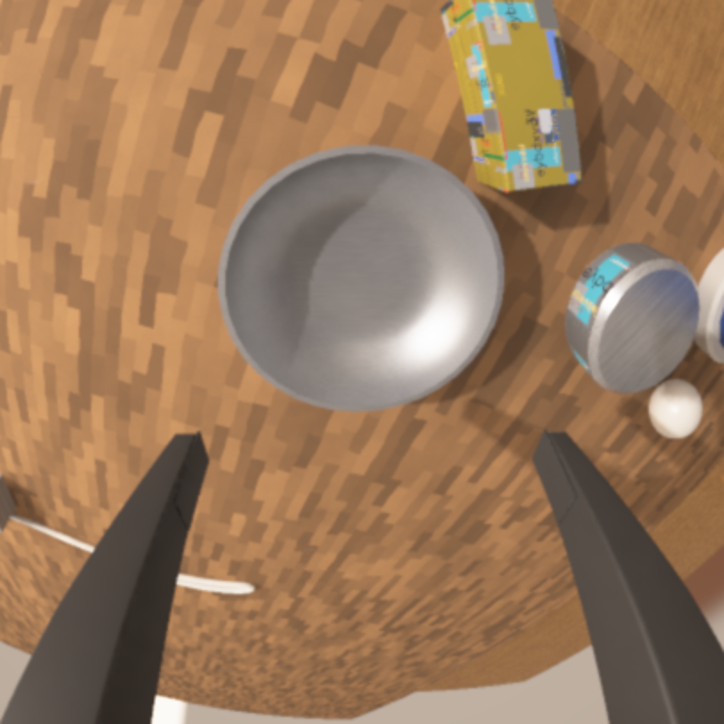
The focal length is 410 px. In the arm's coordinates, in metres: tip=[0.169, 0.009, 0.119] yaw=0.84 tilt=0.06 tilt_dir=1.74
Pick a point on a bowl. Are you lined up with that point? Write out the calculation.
Bowl: at (362, 277)
Where the gripper would land: (355, 309)
Offset right in the image ~ 0.003 m
Offset up in the image ~ 0.016 m
Image right, in the arm's axes = (cos(yaw), sin(yaw)) = (cos(0.84), sin(0.84)) = (0.667, 0.745)
Image up, in the arm's axes = (-sin(yaw), cos(yaw)) = (-0.745, 0.667)
Move = offset right * image right + offset up * image up = 0.003 * (0.667, 0.745) + 0.016 * (-0.745, 0.667) = (-0.010, 0.013) m
Target = tip + move = (0.169, 0.009) + (-0.010, 0.013) = (0.159, 0.022) m
Length of the move = sqrt((-0.010)**2 + 0.013**2) = 0.016 m
Lined up (within 0.02 m)? 0.016 < 0.02, so yes
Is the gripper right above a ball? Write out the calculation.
Ball: at (674, 408)
Where the gripper would land: (355, 309)
Offset right in the image ~ 0.216 m
Offset up in the image ~ -0.051 m
Image right, in the arm's axes = (cos(yaw), sin(yaw)) = (cos(0.84), sin(0.84)) = (0.667, 0.745)
Image up, in the arm's axes = (-sin(yaw), cos(yaw)) = (-0.745, 0.667)
Move = offset right * image right + offset up * image up = 0.216 * (0.667, 0.745) + (-0.051) * (-0.745, 0.667) = (0.182, 0.127) m
Target = tip + move = (0.169, 0.009) + (0.182, 0.127) = (0.351, 0.136) m
Length of the move = sqrt(0.182**2 + 0.127**2) = 0.222 m
Lined up (within 0.02 m)? 0.222 >= 0.02, so no
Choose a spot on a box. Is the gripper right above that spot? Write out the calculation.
Box: at (513, 86)
Where the gripper would land: (355, 309)
Offset right in the image ~ 0.056 m
Offset up in the image ~ 0.109 m
Image right, in the arm's axes = (cos(yaw), sin(yaw)) = (cos(0.84), sin(0.84)) = (0.667, 0.745)
Image up, in the arm's axes = (-sin(yaw), cos(yaw)) = (-0.745, 0.667)
Move = offset right * image right + offset up * image up = 0.056 * (0.667, 0.745) + 0.109 * (-0.745, 0.667) = (-0.044, 0.114) m
Target = tip + move = (0.169, 0.009) + (-0.044, 0.114) = (0.125, 0.123) m
Length of the move = sqrt((-0.044)**2 + 0.114**2) = 0.122 m
Lined up (within 0.02 m)? 0.122 >= 0.02, so no
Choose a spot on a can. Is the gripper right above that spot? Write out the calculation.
Can: at (631, 317)
Where the gripper would land: (355, 309)
Offset right in the image ~ 0.140 m
Offset up in the image ~ 0.014 m
Image right, in the arm's axes = (cos(yaw), sin(yaw)) = (cos(0.84), sin(0.84)) = (0.667, 0.745)
Image up, in the arm's axes = (-sin(yaw), cos(yaw)) = (-0.745, 0.667)
Move = offset right * image right + offset up * image up = 0.140 * (0.667, 0.745) + 0.014 * (-0.745, 0.667) = (0.083, 0.114) m
Target = tip + move = (0.169, 0.009) + (0.083, 0.114) = (0.252, 0.123) m
Length of the move = sqrt(0.083**2 + 0.114**2) = 0.141 m
Lined up (within 0.02 m)? 0.141 >= 0.02, so no
